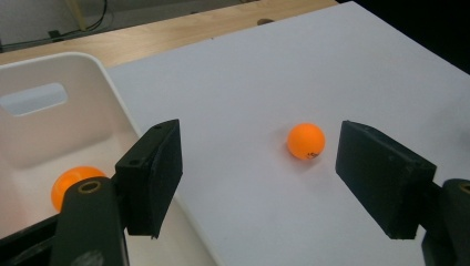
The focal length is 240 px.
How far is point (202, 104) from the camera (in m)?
0.30
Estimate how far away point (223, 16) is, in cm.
46.5
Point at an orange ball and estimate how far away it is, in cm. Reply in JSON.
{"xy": [306, 137], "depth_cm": 25.2}
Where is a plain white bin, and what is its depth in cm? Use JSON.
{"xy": [68, 129], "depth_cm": 21.5}
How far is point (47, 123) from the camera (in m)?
0.20
